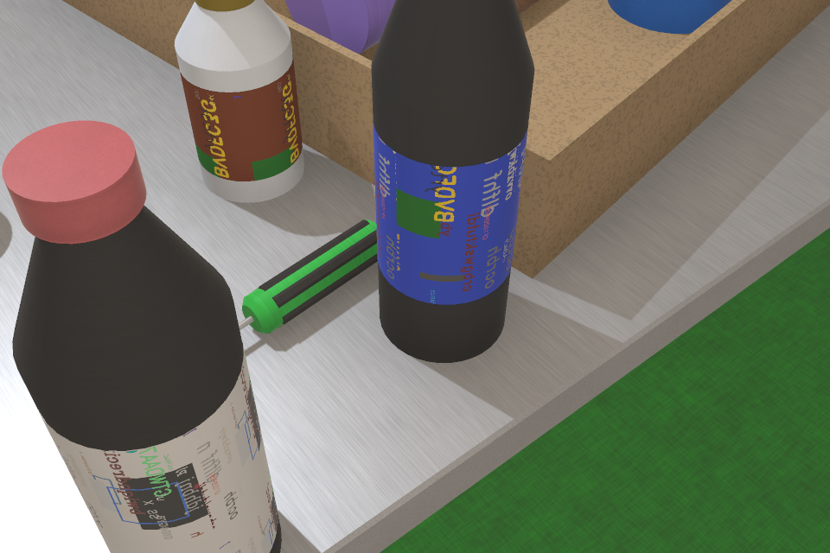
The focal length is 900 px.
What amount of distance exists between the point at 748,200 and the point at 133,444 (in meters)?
0.365

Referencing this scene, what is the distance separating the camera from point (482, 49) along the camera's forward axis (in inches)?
11.92

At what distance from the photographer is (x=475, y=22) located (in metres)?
0.298

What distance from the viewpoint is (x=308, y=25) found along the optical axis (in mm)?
576

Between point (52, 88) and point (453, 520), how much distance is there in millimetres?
873

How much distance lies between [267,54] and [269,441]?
0.183m

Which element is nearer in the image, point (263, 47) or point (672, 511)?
point (263, 47)

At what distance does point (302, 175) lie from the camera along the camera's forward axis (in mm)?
501

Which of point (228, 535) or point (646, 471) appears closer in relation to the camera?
point (228, 535)

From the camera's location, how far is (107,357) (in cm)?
22.7

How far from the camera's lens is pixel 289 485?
0.368 metres

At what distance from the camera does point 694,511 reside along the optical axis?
126.1 centimetres

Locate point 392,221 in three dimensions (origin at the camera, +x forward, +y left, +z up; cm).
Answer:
(36.1, 0.9, 2.2)

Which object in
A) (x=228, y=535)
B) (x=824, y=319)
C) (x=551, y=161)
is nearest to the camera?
(x=228, y=535)

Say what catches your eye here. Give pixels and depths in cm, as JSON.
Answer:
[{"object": "screwdriver", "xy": [310, 278], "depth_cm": 42.0}]

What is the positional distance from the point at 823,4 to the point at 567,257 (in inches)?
12.35

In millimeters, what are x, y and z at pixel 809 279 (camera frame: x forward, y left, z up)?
(1571, -686, -5)

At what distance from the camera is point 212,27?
1.383 feet
